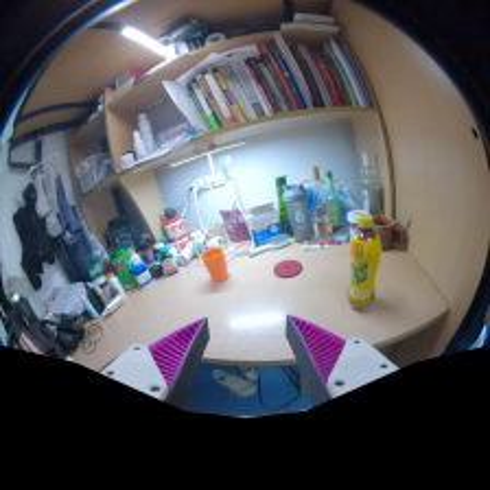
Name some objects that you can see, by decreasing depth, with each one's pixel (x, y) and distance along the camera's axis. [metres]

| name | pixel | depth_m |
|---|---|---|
| white shoe | [241, 388] | 0.900 |
| green glass bottle | [281, 182] | 0.719 |
| green glass bottle | [331, 197] | 0.674 |
| gray shaker bottle | [296, 200] | 0.648 |
| orange plastic cup | [215, 263] | 0.599 |
| red round coaster | [287, 267] | 0.598 |
| clear glass bottle | [370, 184] | 0.563 |
| book | [226, 112] | 0.503 |
| brown mug | [392, 235] | 0.499 |
| book | [208, 97] | 0.487 |
| book | [197, 90] | 0.486 |
| book | [235, 82] | 0.461 |
| book | [222, 82] | 0.457 |
| yellow beverage bottle | [364, 246] | 0.303 |

